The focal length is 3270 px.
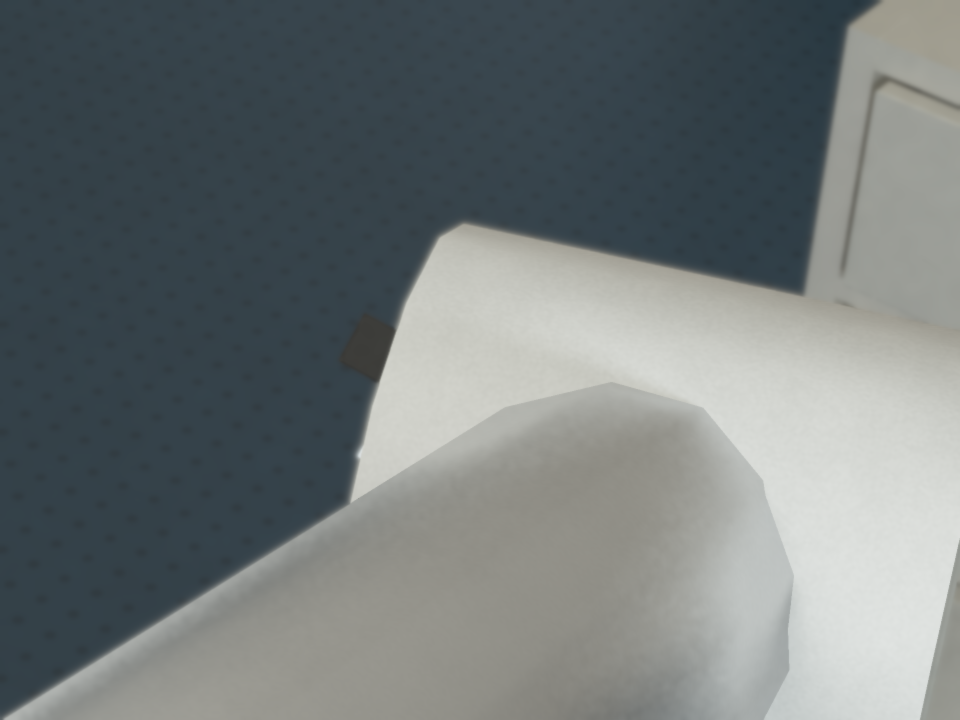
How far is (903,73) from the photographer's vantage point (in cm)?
150.5

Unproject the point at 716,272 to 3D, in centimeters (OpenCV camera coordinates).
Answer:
(18.2, -6.7, 252.0)

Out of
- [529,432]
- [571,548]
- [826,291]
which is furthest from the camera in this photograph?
[826,291]

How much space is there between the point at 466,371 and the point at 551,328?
1.4 centimetres

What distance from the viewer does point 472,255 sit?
0.472m

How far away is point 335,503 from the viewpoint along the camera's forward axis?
2.258 m

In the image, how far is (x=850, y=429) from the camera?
17.66 inches

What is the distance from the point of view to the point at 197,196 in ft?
8.367

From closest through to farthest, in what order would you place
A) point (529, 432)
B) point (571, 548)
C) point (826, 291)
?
point (571, 548) → point (529, 432) → point (826, 291)

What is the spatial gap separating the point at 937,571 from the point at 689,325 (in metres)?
0.051

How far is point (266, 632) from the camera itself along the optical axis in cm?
35.6

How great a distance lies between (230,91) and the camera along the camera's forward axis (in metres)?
2.678

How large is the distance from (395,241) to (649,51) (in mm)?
374

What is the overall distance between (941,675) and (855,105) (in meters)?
0.307

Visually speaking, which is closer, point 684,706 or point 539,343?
point 684,706

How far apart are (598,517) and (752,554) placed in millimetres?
33

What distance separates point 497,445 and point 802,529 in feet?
0.153

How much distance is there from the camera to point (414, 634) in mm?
365

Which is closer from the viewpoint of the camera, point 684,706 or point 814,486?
point 684,706

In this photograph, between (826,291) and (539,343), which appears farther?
(826,291)

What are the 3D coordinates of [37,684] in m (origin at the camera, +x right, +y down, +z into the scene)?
(-0.283, 0.207, 2.088)

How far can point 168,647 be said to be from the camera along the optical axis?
0.353 m

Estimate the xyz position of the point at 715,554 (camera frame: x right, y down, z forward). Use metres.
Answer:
(0.031, 0.025, 0.425)
